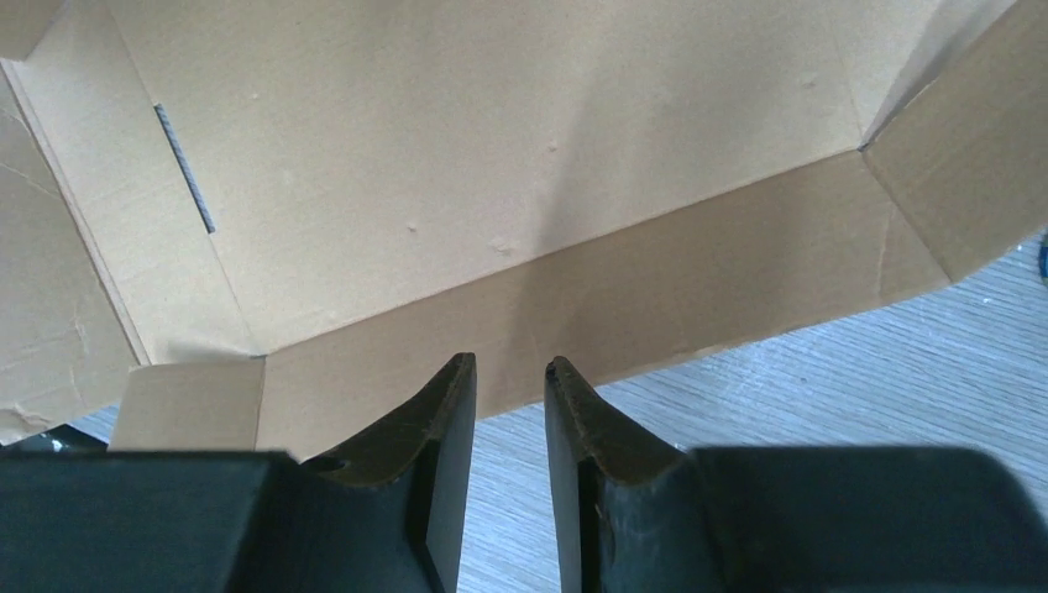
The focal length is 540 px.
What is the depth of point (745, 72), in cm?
18.1
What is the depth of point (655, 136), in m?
0.19
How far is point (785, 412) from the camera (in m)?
0.20
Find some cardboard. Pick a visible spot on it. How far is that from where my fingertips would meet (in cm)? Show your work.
Where the fingertips would meet: pixel (506, 368), depth ≈ 14.9 cm
Cardboard: pixel (522, 184), depth ≈ 20.6 cm
Ahead = object depth - fingertip depth = 20.6 - 14.9 = 5.7 cm
Right of the fingertips ≈ 0.5 cm
Down from the fingertips ≈ -6.4 cm
Distance = √(ahead² + right² + down²) = √(5.7² + 0.5² + (-6.4)²) = 8.6 cm
